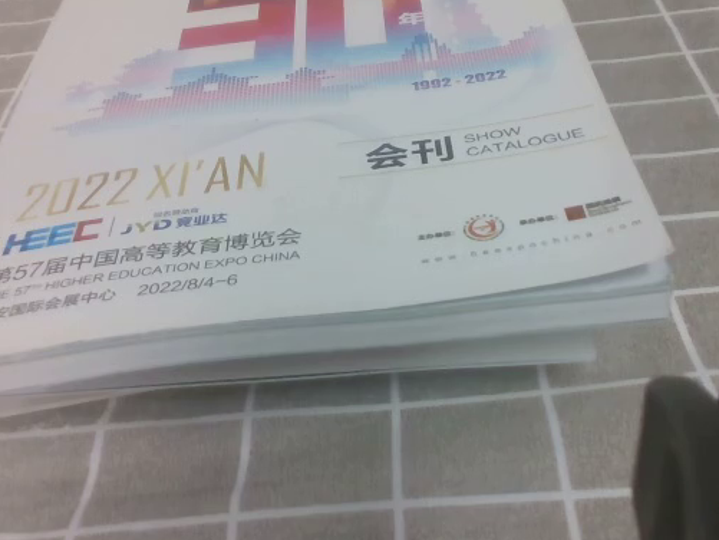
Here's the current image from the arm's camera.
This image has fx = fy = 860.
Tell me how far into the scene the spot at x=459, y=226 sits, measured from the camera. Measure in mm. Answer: It's 250 mm away.
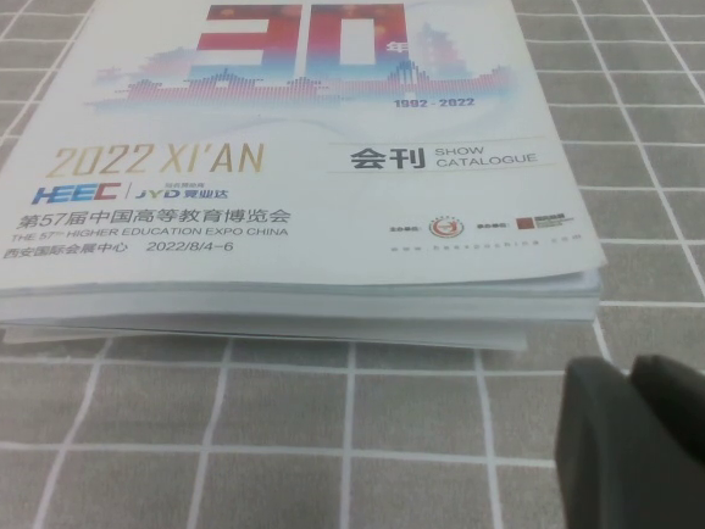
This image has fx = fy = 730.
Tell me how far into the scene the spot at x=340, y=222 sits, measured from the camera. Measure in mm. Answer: It's 252 mm away.
